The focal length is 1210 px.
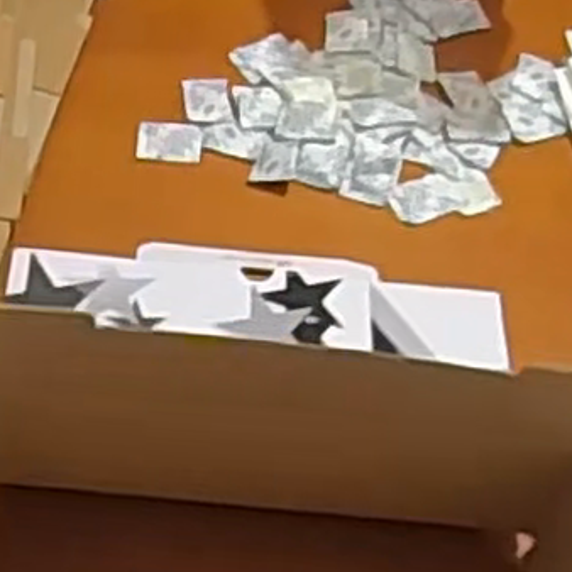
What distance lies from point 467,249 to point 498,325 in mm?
60

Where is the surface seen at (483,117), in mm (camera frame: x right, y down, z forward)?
(128, -110, 797)

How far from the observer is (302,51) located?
2.637ft

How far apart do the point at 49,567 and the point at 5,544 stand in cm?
2.5

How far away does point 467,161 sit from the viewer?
776 mm

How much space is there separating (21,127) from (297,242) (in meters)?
0.180

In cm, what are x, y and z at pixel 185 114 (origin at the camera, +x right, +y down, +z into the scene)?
(-6.4, -10.9, 76.4)

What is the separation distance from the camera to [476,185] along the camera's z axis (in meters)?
0.766

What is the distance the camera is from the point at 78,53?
2.503 feet

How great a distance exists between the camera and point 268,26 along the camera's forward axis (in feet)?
2.683

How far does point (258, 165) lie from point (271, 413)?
0.202 metres

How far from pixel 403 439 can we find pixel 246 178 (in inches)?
8.75

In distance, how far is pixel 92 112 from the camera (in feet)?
2.446

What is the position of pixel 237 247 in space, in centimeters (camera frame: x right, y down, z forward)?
(-2.8, -2.2, 71.6)

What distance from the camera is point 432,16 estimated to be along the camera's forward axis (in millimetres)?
834

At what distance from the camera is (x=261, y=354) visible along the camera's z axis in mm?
600

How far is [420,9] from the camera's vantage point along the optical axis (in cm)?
83.4

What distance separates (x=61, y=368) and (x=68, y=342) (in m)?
0.013
